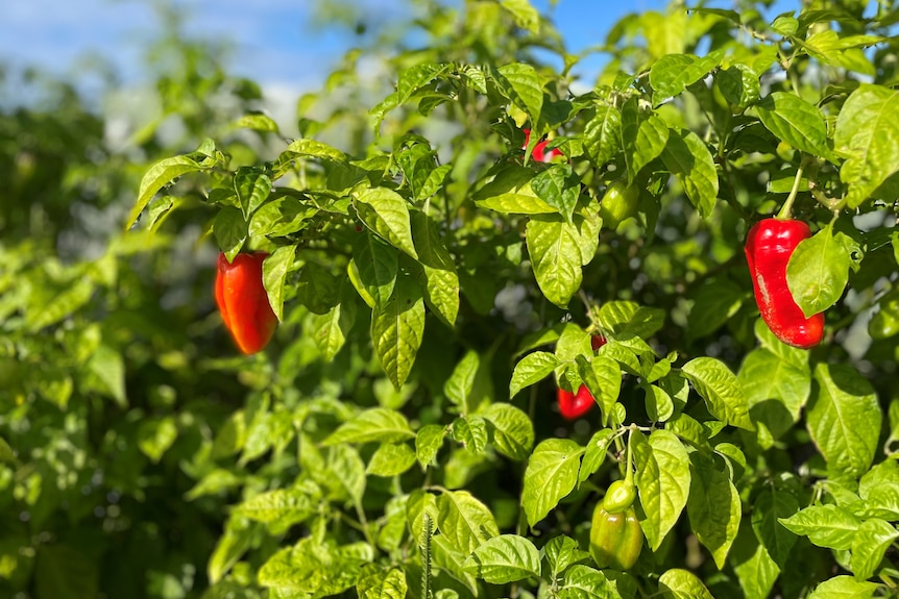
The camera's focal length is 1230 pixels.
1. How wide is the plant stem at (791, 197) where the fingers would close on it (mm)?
Around 4 millimeters across.
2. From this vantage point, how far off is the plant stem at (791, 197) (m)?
Depth: 0.63 meters.
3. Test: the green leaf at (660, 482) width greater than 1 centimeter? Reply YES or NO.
YES.
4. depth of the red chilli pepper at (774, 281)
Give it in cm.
The camera is 64 centimeters from the red chilli pepper at (774, 281).
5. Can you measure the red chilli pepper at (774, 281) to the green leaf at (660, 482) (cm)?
Estimated: 12 centimeters.
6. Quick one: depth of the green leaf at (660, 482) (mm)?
601 millimeters or so.
